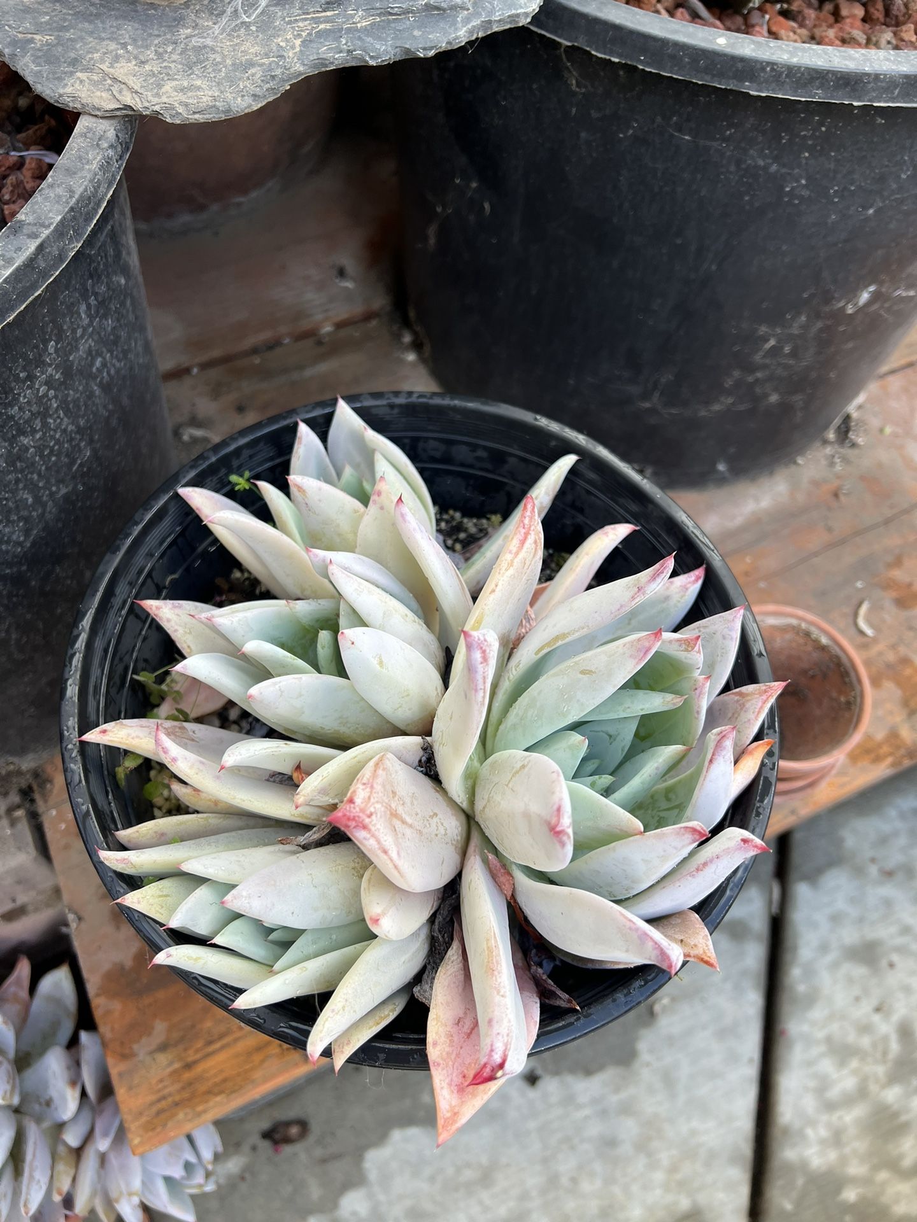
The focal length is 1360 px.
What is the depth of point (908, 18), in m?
0.50
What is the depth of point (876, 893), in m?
0.65
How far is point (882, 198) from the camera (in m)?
0.46
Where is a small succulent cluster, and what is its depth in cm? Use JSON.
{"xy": [434, 767], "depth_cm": 37.9}
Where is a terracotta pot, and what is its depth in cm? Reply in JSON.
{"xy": [228, 151], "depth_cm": 61.7}
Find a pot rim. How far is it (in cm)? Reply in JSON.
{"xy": [281, 1012], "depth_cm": 37.4}
